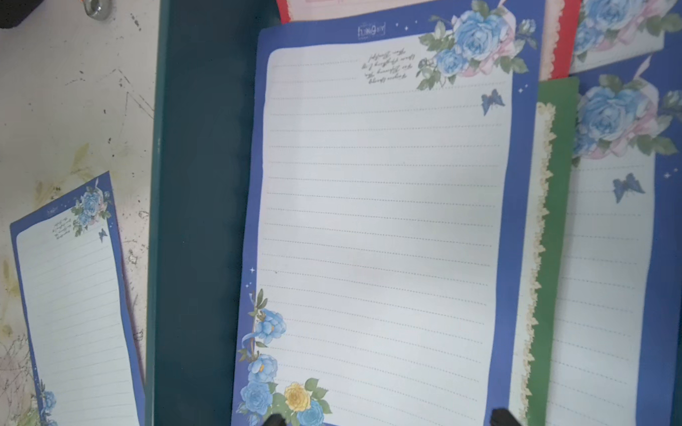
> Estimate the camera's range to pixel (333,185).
Around 20.8 cm.
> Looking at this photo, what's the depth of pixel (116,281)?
Pixel (116,281) sits about 32.3 cm away.
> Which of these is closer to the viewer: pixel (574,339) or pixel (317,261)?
I'd say pixel (574,339).
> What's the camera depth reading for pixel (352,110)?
The depth is 20.4 cm.
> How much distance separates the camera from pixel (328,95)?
Its depth is about 21.1 cm.
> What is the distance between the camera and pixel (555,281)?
14.3 cm from the camera.
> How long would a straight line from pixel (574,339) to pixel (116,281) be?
Estimated: 35.4 cm.
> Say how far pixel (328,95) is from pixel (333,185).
Approximately 5.0 cm.
